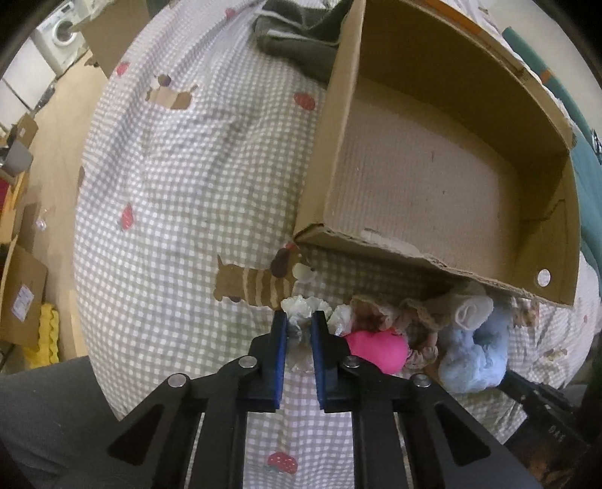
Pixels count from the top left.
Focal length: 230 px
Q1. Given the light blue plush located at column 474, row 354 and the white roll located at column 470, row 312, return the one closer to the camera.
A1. the white roll

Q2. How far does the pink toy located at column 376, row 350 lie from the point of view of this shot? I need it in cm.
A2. 12 cm

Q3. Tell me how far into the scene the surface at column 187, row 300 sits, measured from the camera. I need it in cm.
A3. 15 cm

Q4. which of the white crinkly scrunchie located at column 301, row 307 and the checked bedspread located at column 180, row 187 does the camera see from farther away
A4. the checked bedspread

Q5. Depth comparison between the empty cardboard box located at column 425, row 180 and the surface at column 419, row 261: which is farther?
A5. the empty cardboard box located at column 425, row 180

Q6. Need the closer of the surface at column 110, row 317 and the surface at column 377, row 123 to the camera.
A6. the surface at column 110, row 317

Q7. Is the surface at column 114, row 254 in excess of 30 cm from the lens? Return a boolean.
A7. false

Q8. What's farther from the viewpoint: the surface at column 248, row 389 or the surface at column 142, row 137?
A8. the surface at column 142, row 137

